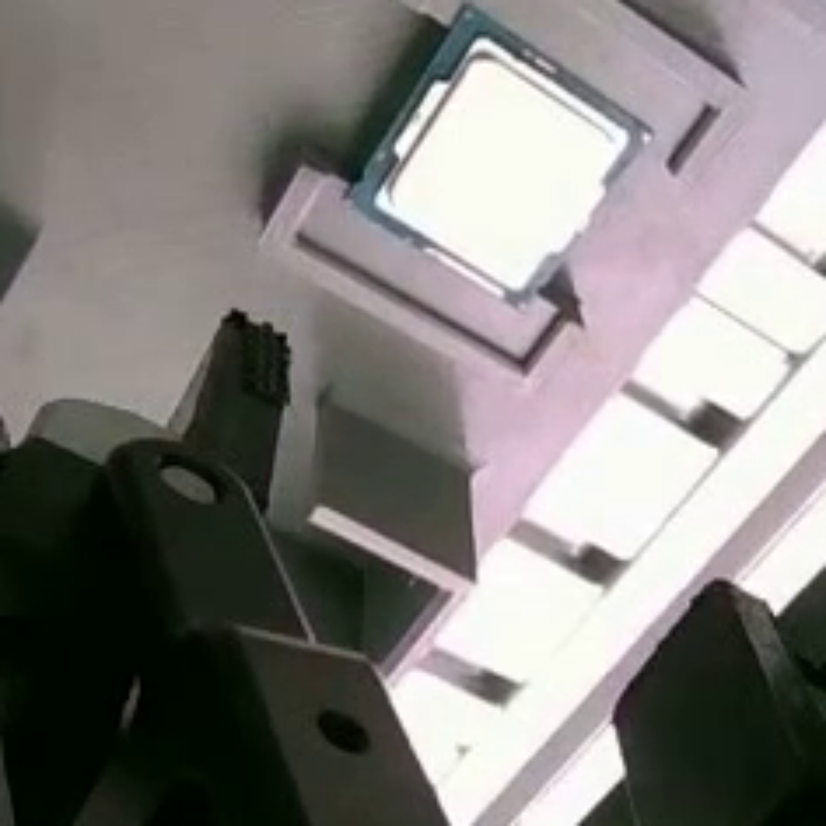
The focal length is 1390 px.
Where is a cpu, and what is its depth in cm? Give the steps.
Pixel: (495, 155)
Edges: (432, 251), (555, 72)
Apparent span = sqrt((555 - 432)**2 + (251 - 72)**2) = 217 px
Physical span ~ 3.5 cm
Distance from the camera = focal length * physical span / apparent span = 1390 * 3.5 / 217 = 22.4 cm
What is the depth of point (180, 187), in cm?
24.6
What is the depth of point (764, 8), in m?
0.23
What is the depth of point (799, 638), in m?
1.40
